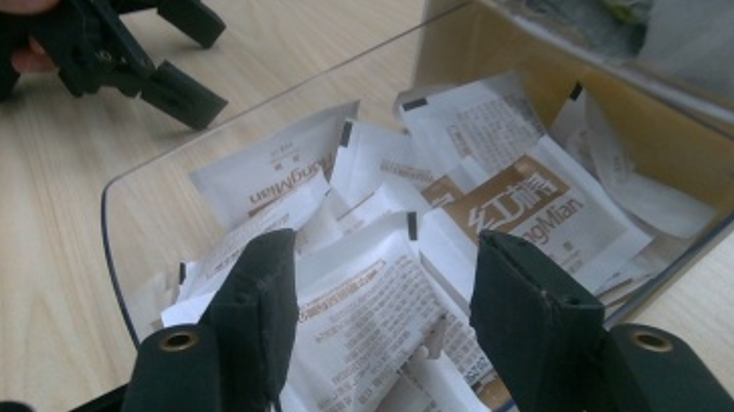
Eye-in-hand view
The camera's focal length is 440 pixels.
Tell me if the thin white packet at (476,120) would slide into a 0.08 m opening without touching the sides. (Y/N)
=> Y
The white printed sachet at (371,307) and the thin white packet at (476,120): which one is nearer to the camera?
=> The white printed sachet is closer.
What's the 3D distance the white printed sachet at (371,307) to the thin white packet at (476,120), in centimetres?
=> 8.9 cm or so.
